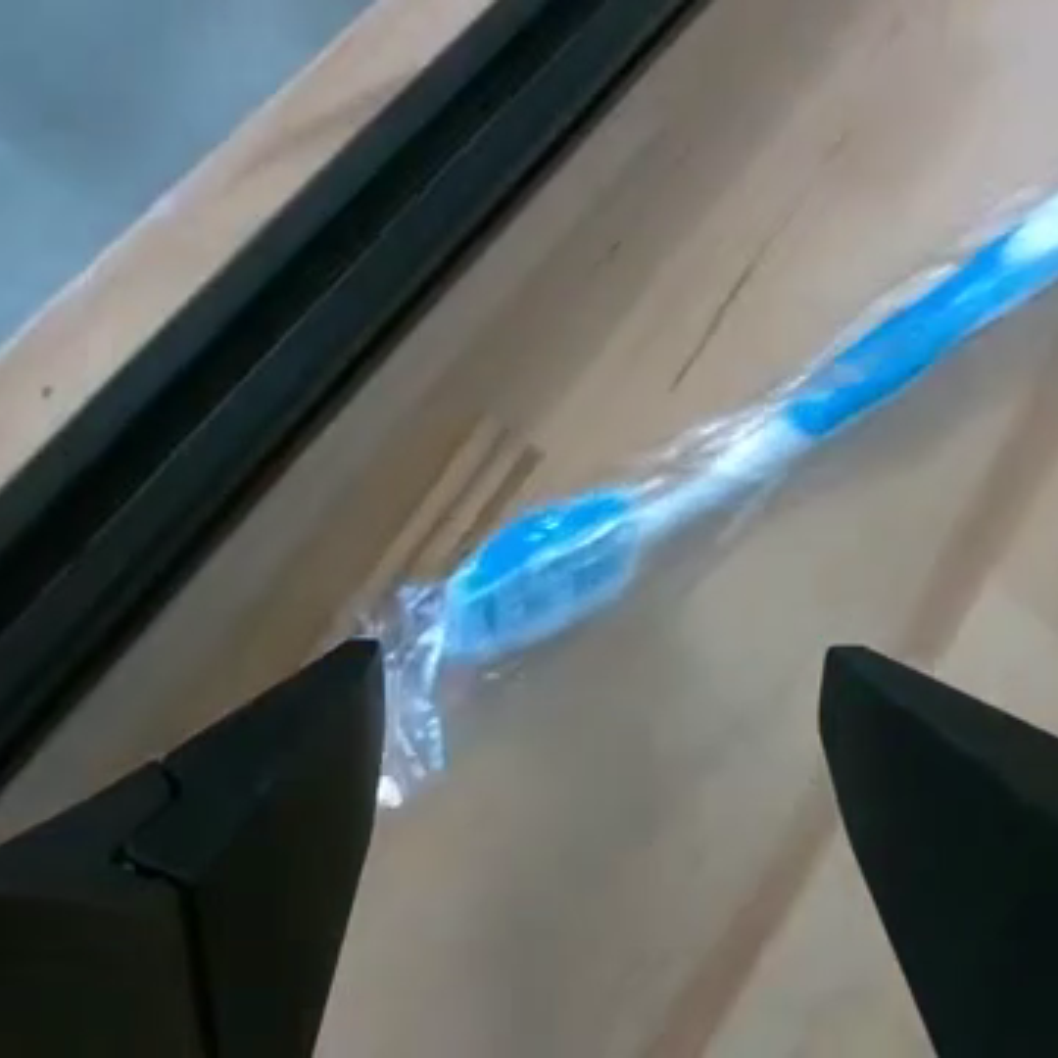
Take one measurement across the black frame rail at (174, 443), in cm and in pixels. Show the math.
True size ≈ 2.3 cm
Endpoints: (111, 380), (236, 505)
Size in pixels = √((236 − 111)² + (505 − 380)²) = 177 px
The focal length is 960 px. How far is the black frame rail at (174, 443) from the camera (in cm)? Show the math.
Distance = focal length × true size ÷ size in pixels = 960 × 2.3 ÷ 177 = 12.5 cm
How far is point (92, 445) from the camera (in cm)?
12.4
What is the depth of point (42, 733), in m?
0.122
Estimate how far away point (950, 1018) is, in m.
0.081
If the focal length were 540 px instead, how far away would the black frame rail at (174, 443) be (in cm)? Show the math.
Distance = focal length × true size ÷ size in pixels = 540 × 2.3 ÷ 177 = 7.0 cm
